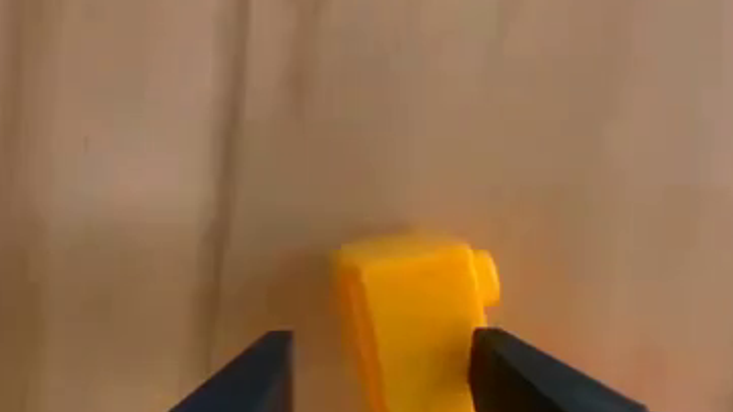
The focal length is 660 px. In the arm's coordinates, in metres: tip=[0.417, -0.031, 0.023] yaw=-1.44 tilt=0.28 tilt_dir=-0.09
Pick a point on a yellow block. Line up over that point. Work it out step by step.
Yellow block: at (417, 402)
Spot straight below the gripper: (399, 364)
Gap right in the image ≈ 0.003 m
Gap up in the image ≈ -0.007 m
Image right, in the arm's axes = (cos(yaw), sin(yaw)) = (cos(-1.44), sin(-1.44)) = (0.130, -0.991)
Image up, in the arm's axes = (-sin(yaw), cos(yaw)) = (0.991, 0.130)
Move = gap right × image right + gap up × image up = 0.003 × (0.130, -0.991) + (-0.007) × (0.991, 0.130) = (-0.007, -0.004) m
New position = tip + move = (0.417, -0.031) + (-0.007, -0.004) = (0.410, -0.035) m
Distance to move = √((-0.007)² + (-0.004)²) = 0.008 m
Already lined up (within 0.02 m)? 0.008 < 0.02, so yes
